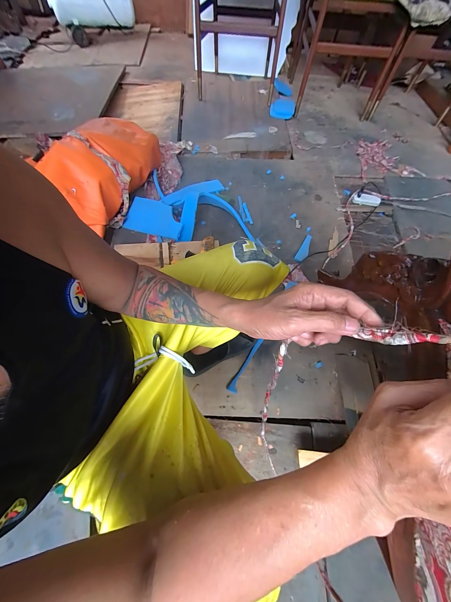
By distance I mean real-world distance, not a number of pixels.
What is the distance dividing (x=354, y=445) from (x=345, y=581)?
2.299 ft

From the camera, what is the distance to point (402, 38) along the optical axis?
117.4 centimetres

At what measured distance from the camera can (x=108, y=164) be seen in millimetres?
875

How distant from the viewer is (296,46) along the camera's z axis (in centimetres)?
164.4

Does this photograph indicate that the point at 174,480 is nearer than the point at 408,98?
Yes

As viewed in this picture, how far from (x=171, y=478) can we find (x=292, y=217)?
101.3 centimetres

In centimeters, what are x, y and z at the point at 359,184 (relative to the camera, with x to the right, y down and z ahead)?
(69.6, -60.8, 119.9)

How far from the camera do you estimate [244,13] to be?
1514mm

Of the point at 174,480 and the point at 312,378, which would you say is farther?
the point at 312,378

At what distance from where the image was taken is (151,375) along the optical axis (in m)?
0.383

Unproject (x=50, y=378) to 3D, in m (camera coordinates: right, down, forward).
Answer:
(-0.173, 0.077, 0.228)

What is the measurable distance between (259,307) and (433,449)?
0.569ft

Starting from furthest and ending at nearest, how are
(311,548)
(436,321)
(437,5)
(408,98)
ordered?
1. (408,98)
2. (437,5)
3. (436,321)
4. (311,548)

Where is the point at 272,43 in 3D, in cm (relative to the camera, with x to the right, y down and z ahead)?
(29.1, -159.5, 142.7)

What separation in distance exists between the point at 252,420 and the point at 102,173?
3.366ft

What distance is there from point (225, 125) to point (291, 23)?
2.793 feet

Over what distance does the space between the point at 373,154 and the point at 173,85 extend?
137.7 cm

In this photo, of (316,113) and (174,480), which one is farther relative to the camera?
(316,113)

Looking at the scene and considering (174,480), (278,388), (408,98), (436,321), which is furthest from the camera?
(408,98)

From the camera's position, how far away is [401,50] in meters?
1.229

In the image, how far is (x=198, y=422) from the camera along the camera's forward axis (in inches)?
13.99

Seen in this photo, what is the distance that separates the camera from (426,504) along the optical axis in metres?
0.159

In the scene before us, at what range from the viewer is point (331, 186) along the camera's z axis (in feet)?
3.657
